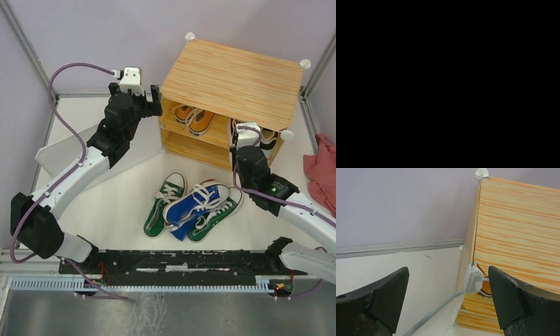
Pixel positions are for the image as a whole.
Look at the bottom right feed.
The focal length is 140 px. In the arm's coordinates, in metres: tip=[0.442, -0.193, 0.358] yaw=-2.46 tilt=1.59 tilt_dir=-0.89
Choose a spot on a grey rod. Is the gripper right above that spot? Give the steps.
Grey rod: pixel (430, 313)
Where the gripper would land: (439, 331)
Gap right in the image ≈ -0.029 m
Gap up in the image ≈ 0.049 m
Image right, in the arm's axes = (cos(yaw), sin(yaw)) = (cos(-2.46), sin(-2.46)) = (-0.777, -0.630)
Image up, in the arm's axes = (-sin(yaw), cos(yaw)) = (0.630, -0.777)
Move = gap right * image right + gap up * image up = -0.029 * (-0.777, -0.630) + 0.049 * (0.630, -0.777) = (0.053, -0.020) m
New position = tip + move = (0.442, -0.193) + (0.053, -0.020) = (0.495, -0.213) m
Length of the move = sqrt(0.053^2 + (-0.020)^2) = 0.057 m
Lined up (within 0.02 m)? 0.057 >= 0.02, so no
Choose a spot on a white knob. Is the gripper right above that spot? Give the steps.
White knob: pixel (473, 278)
Where the gripper would land: (439, 331)
Gap right in the image ≈ 0.030 m
Gap up in the image ≈ -0.004 m
Image right, in the arm's axes = (cos(yaw), sin(yaw)) = (cos(-2.46), sin(-2.46)) = (-0.777, -0.630)
Image up, in the arm's axes = (-sin(yaw), cos(yaw)) = (0.630, -0.777)
Move = gap right * image right + gap up * image up = 0.030 * (-0.777, -0.630) + (-0.004) * (0.630, -0.777) = (-0.026, -0.016) m
New position = tip + move = (0.442, -0.193) + (-0.026, -0.016) = (0.416, -0.209) m
Length of the move = sqrt((-0.026)^2 + (-0.016)^2) = 0.031 m
Lined up (within 0.02 m)? 0.031 >= 0.02, so no
